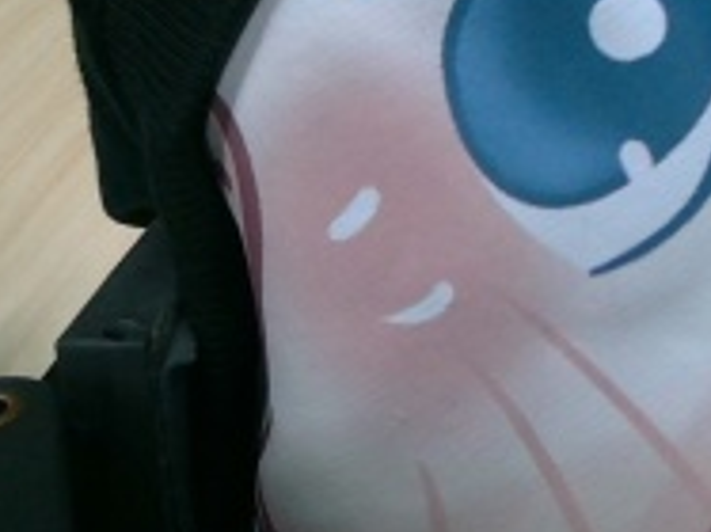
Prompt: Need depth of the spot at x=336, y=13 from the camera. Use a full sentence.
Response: The camera sees the spot at x=336, y=13 at a depth of 0.057 meters.

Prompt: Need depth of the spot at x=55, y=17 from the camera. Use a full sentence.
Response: The camera sees the spot at x=55, y=17 at a depth of 0.376 meters.

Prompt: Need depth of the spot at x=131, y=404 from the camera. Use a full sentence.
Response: The camera sees the spot at x=131, y=404 at a depth of 0.072 meters.

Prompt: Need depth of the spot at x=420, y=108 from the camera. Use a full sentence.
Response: The camera sees the spot at x=420, y=108 at a depth of 0.058 meters.

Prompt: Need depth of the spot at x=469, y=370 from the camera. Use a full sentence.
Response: The camera sees the spot at x=469, y=370 at a depth of 0.061 meters.

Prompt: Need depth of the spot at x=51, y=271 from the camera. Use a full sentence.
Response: The camera sees the spot at x=51, y=271 at a depth of 0.328 meters.

